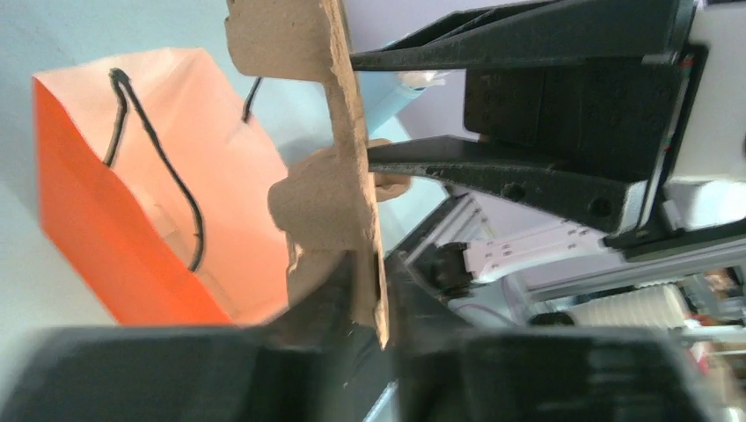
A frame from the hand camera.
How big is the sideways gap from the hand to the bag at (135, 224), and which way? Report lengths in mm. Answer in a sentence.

The left-right offset of the bag at (135, 224) with respect to the end effector is 147 mm left.

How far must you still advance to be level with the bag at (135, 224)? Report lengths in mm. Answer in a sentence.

The gripper's remaining advance to be level with the bag at (135, 224) is 62 mm.

